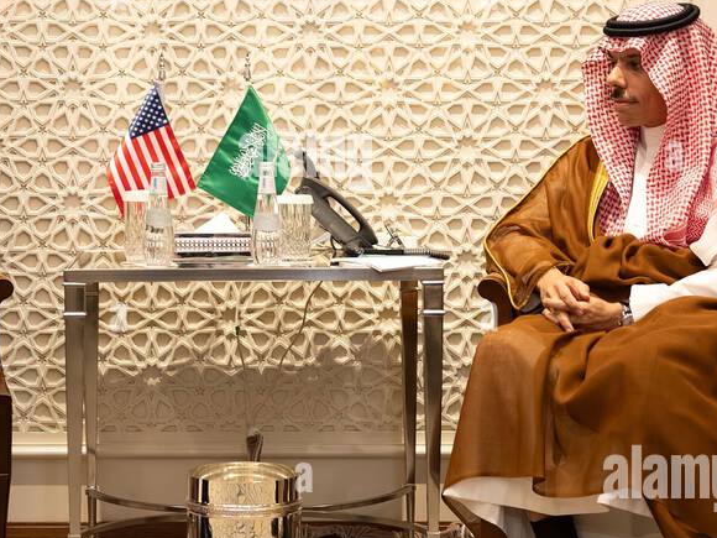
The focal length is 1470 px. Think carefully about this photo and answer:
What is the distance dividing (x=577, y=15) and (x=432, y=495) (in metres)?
1.46

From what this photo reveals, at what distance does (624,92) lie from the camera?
11.5 feet

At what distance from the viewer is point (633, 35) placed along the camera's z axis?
345 cm

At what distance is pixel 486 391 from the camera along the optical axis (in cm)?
318

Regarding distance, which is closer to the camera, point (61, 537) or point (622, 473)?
point (622, 473)

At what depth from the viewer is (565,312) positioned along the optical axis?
3294 mm

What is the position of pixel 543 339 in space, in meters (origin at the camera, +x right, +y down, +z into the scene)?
(0.40, 0.15, 3.21)

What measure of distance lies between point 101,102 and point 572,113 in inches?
51.6

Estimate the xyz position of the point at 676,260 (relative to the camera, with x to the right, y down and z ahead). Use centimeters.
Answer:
(73, -2, 339)

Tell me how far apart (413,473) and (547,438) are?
937 millimetres

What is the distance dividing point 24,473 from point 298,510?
41.8 inches

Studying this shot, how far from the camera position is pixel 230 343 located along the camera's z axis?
413 cm

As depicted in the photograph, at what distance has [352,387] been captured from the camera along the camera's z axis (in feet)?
13.6

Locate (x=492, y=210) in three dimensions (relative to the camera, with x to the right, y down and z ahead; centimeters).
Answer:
(37, -16, 411)

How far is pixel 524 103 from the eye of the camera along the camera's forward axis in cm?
410

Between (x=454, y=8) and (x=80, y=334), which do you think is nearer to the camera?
(x=80, y=334)

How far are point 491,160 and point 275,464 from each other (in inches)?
43.6

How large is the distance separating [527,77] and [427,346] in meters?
0.97

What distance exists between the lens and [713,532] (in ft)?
9.96

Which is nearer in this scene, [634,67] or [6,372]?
[634,67]

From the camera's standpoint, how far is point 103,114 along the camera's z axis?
404 cm
